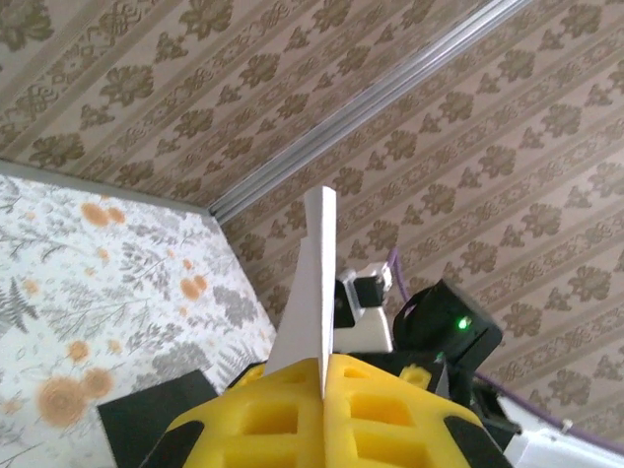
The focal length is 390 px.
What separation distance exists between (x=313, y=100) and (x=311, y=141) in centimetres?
12.3

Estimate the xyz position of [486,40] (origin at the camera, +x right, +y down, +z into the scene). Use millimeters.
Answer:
(359, -398, 781)

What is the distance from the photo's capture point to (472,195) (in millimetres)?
770

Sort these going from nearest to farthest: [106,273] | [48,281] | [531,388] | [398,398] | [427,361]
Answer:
[398,398]
[427,361]
[48,281]
[106,273]
[531,388]

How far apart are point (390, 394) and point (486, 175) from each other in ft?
2.57

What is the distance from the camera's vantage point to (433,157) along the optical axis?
799 mm

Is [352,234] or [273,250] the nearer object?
[352,234]

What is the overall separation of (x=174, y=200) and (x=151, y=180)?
10.9 cm

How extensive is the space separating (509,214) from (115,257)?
69.6cm

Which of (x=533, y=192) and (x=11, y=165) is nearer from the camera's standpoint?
(x=11, y=165)

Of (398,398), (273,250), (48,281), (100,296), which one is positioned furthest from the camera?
(273,250)

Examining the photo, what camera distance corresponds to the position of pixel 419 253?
0.79 meters

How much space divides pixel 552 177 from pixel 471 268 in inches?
9.09

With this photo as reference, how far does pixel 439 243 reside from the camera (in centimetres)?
78.2

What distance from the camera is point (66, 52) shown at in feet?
1.34

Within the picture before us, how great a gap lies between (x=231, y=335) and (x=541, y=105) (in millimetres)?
731

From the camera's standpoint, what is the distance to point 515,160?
2.464 ft

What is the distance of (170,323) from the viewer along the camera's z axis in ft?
1.77

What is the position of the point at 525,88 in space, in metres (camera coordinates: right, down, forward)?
(0.425, -0.290, 0.753)

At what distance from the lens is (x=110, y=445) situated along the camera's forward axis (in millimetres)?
368

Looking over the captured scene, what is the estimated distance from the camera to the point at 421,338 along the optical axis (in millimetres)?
329

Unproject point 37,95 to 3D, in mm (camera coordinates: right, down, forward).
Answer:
(-309, -157, 432)

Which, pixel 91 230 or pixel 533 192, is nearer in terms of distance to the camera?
pixel 91 230
